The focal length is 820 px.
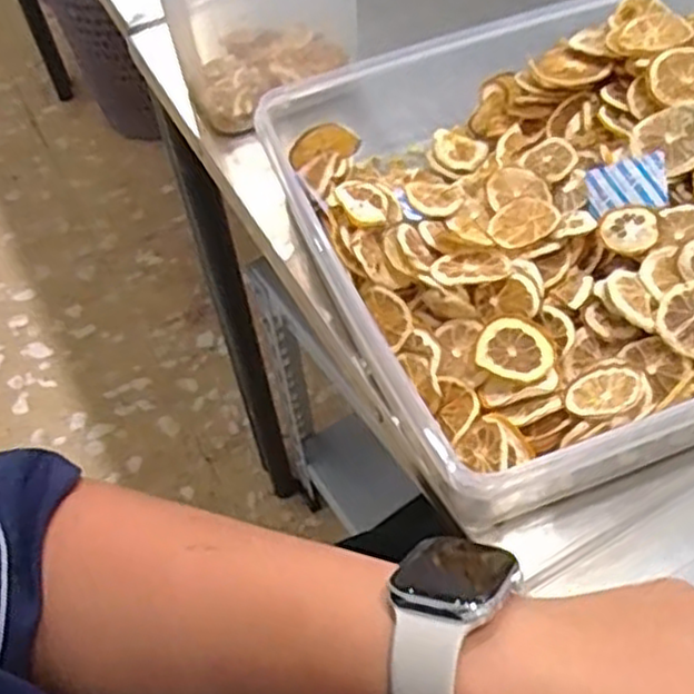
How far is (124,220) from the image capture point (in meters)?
1.568

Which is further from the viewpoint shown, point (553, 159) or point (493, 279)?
point (553, 159)

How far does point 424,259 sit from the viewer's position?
0.440 metres

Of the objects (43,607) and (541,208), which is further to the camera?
(541,208)

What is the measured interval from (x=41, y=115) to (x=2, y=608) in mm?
1577

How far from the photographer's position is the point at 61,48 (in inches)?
62.14

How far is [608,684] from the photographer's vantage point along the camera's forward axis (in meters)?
0.250

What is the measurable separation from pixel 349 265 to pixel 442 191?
0.090m

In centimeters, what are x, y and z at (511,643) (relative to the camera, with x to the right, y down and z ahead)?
(5.3, 9.5, 25.8)

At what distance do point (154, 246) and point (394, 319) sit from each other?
1173 mm

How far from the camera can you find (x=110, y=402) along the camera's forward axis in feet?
4.340

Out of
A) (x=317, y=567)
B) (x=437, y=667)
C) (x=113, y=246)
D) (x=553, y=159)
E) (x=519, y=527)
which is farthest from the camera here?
(x=113, y=246)

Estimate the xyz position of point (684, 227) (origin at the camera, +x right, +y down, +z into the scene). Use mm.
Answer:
(175, -62, 415)

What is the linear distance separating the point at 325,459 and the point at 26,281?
695 mm

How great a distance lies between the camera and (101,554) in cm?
32.4

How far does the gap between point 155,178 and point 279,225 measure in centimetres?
116.4

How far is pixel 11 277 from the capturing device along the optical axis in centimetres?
149.8

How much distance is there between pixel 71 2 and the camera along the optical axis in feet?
4.670

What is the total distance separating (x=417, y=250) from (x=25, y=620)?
257mm

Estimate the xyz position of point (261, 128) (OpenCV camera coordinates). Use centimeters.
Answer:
(-4.7, -12.2, 46.3)

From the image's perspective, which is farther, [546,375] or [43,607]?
[546,375]

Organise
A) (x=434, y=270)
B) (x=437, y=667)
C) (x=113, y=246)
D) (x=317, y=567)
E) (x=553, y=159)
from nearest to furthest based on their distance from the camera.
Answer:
(x=437, y=667) < (x=317, y=567) < (x=434, y=270) < (x=553, y=159) < (x=113, y=246)

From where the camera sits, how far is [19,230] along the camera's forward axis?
1.564 m
